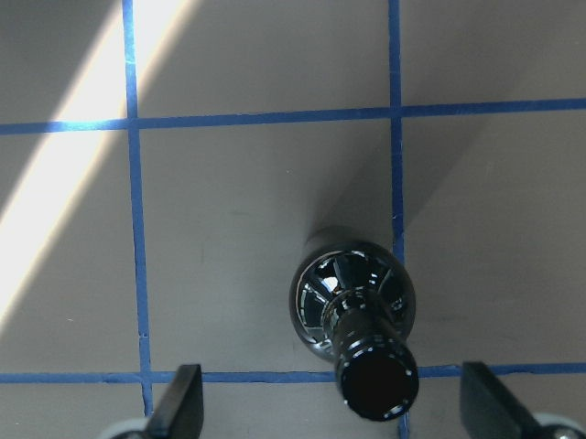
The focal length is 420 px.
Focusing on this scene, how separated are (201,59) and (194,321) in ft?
0.79

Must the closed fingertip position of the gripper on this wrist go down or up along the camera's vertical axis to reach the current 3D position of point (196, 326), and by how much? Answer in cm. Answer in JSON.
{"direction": "down", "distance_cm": 4.3}

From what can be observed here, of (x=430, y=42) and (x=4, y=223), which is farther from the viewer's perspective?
(x=4, y=223)

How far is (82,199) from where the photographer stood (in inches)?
15.58

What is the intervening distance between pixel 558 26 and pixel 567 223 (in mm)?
175

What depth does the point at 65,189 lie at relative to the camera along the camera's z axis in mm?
396

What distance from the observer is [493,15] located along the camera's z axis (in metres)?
0.37

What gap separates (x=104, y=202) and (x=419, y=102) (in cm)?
30.3

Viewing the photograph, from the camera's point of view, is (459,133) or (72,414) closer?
(459,133)

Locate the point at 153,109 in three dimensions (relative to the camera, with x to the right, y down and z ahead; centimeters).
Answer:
(-13.2, -10.1, 38.8)

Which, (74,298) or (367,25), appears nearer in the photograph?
(367,25)

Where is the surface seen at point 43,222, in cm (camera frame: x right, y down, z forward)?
(-23.9, 0.4, 39.8)

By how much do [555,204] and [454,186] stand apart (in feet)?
0.30

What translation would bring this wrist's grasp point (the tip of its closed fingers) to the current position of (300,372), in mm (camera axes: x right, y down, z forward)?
(-8, 86, 237)

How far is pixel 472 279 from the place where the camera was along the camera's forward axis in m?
0.39

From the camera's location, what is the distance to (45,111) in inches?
15.42

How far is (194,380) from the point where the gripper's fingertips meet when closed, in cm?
5.2

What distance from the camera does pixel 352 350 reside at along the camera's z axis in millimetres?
145

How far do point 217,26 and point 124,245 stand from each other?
21.9cm

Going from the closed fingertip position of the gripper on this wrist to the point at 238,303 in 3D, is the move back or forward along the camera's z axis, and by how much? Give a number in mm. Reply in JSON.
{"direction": "forward", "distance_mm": 236}

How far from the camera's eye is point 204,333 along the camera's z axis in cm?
39.9

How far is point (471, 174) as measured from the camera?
15.00 inches

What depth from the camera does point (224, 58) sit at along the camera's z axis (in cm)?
38.3

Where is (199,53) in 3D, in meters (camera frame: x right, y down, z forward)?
(-0.089, -0.150, 0.384)

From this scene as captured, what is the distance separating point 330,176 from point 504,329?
214 millimetres
